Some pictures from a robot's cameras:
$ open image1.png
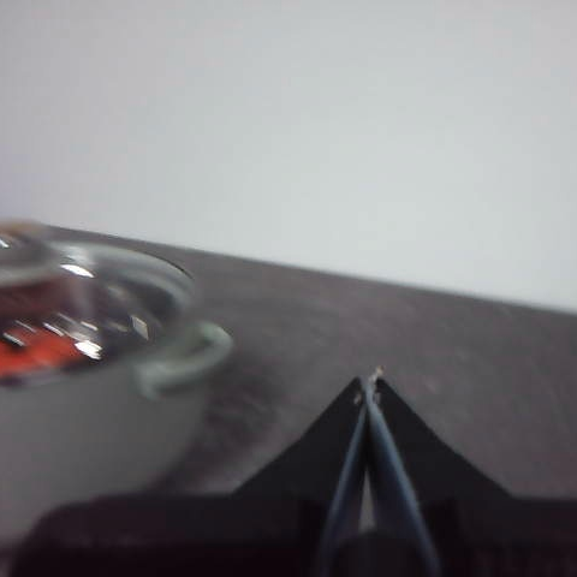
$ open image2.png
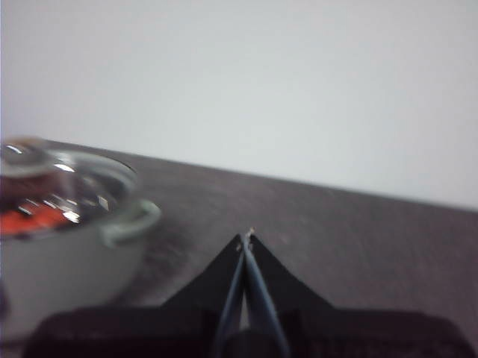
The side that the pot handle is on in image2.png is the left.
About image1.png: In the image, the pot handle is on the left.
